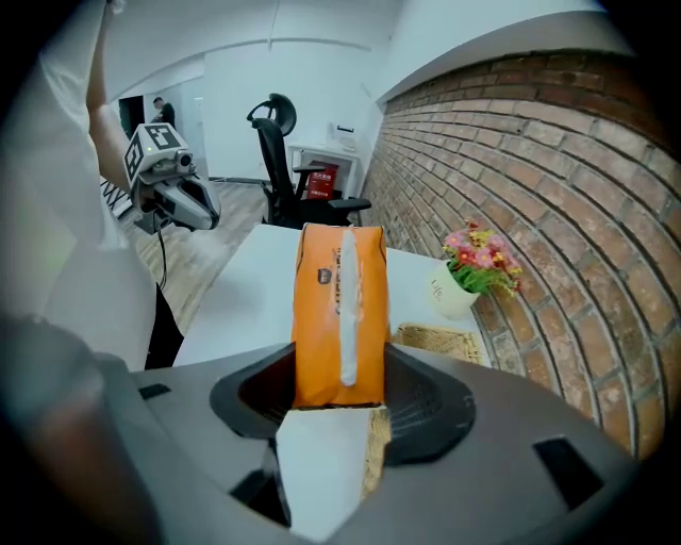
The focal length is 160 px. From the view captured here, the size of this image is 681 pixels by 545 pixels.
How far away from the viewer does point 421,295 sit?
35.5cm

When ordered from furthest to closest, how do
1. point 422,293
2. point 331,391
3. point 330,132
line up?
point 330,132, point 422,293, point 331,391

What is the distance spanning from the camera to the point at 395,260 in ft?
1.385

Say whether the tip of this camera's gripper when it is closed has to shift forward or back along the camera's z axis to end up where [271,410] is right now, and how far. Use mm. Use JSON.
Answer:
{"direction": "back", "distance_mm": 48}

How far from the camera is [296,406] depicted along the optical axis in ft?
0.249

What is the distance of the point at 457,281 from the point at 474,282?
35mm

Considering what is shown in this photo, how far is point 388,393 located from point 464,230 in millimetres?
376

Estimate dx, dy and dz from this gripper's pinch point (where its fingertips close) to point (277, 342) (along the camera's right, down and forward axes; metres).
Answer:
(-0.092, 0.057, 0.121)

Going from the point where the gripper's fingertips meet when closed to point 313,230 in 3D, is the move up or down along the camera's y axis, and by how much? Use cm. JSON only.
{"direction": "up", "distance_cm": 8.2}

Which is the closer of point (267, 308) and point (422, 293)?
point (267, 308)

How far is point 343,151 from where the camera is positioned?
1.556m

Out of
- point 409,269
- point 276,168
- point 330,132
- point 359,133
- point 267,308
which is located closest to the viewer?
point 267,308

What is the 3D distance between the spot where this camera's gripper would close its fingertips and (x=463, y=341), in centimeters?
21.5

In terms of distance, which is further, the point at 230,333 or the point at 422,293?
the point at 422,293

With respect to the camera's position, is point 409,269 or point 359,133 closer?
point 409,269

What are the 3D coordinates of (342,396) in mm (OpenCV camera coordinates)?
(0, 68, 75)

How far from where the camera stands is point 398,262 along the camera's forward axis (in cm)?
41.9

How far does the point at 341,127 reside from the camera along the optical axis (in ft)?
4.405

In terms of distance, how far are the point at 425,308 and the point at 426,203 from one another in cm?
52.3

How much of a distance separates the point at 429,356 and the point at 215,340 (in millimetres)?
282

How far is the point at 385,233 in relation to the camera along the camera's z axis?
1.069 meters

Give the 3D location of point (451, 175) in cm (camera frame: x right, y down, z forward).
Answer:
(40.6, -35.3, 47.6)

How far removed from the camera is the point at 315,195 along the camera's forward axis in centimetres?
200.0

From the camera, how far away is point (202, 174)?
2.079 meters

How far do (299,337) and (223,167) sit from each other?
10.673 feet

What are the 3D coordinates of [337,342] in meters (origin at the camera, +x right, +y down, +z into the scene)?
(-0.002, 0.038, 0.083)

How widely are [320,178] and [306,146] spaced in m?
0.422
